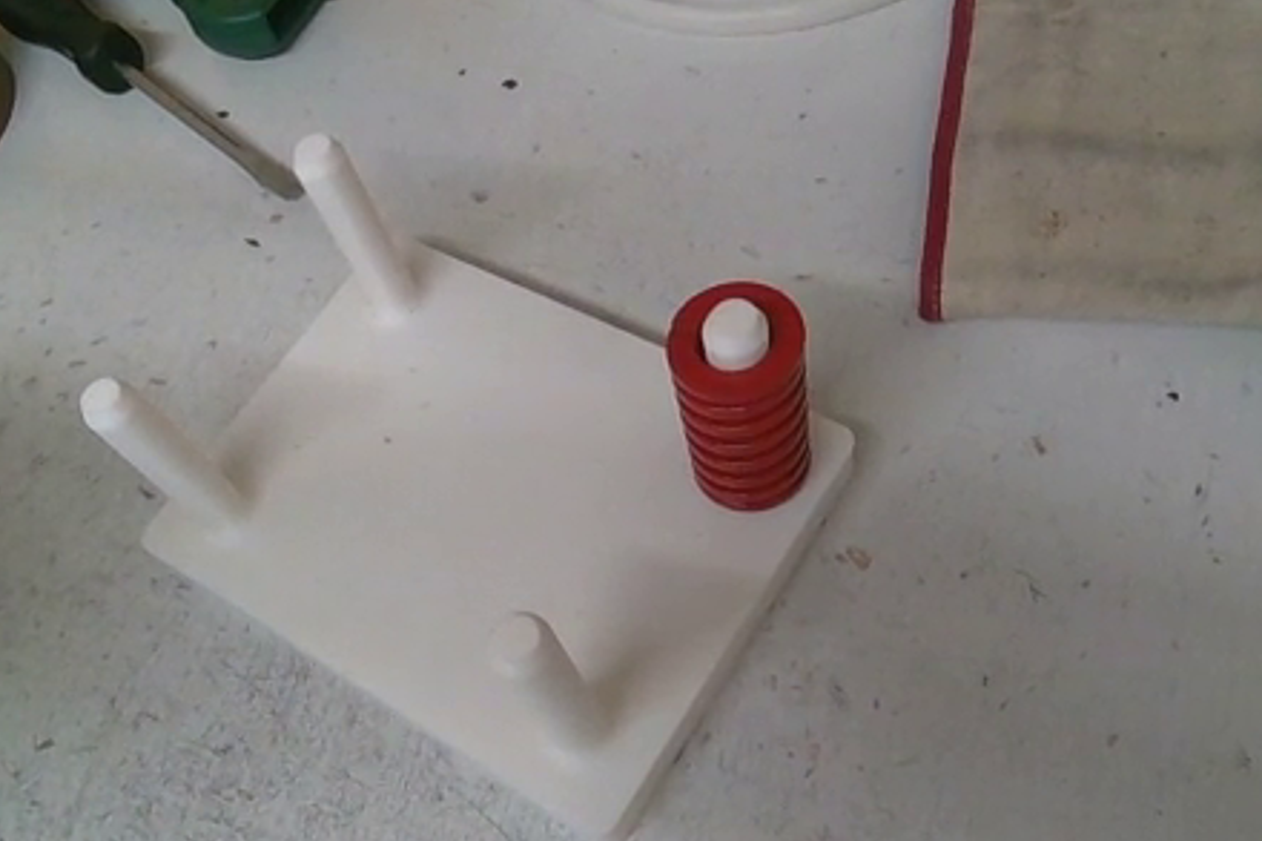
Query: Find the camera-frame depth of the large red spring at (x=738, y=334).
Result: 23.0cm
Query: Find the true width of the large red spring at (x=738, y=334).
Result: 2.8cm
